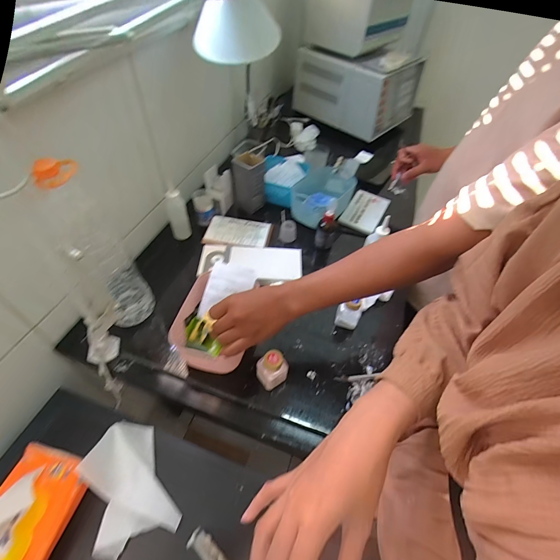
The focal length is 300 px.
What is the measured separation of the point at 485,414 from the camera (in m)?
0.204

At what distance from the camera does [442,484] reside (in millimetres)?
316

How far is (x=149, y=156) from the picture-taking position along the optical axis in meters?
0.708

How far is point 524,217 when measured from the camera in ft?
0.869

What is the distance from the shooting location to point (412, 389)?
0.948ft

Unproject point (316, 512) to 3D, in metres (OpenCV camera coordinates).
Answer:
(0.028, 0.180, 0.235)

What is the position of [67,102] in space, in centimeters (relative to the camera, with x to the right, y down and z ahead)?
(-41.9, -35.0, 60.1)

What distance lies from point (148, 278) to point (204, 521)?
0.619 meters

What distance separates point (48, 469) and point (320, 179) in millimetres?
831

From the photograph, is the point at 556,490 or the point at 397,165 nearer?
the point at 556,490

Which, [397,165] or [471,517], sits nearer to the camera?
[471,517]

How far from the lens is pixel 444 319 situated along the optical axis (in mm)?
335

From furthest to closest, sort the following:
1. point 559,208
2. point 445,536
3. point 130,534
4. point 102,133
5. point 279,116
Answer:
point 279,116 → point 102,133 → point 130,534 → point 445,536 → point 559,208

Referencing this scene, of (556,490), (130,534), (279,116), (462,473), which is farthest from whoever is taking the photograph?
(279,116)

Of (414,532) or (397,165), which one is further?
(397,165)

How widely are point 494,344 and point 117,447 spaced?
533mm

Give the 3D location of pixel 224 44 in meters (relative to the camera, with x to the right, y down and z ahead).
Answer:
(-0.123, -0.524, 0.676)

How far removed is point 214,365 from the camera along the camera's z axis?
0.527 metres

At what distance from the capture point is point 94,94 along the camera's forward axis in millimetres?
608

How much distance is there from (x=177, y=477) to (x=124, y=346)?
0.257 meters

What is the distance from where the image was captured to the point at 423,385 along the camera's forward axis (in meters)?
0.289

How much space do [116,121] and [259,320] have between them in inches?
21.53

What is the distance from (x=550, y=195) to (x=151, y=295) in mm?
633
